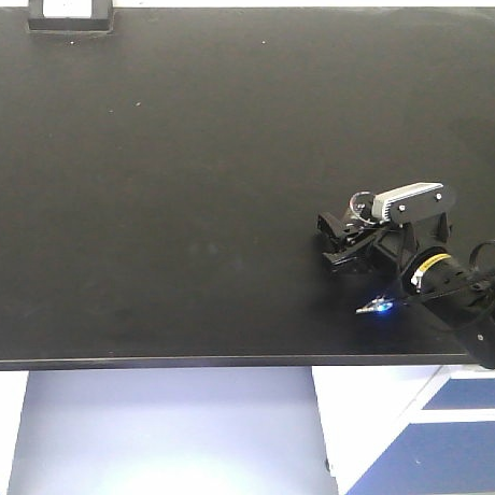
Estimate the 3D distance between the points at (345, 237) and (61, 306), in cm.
33.0
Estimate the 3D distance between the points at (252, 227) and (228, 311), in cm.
12.8
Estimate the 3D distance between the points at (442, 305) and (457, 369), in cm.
19.2
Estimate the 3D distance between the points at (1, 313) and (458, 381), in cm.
56.9
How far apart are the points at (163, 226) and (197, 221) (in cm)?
4.5
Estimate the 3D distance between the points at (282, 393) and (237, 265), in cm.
80.5
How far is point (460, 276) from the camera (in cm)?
51.1
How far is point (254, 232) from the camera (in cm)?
67.0
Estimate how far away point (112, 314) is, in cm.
59.3
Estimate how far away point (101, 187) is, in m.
0.720
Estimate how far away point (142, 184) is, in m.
0.728
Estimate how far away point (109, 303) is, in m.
0.603
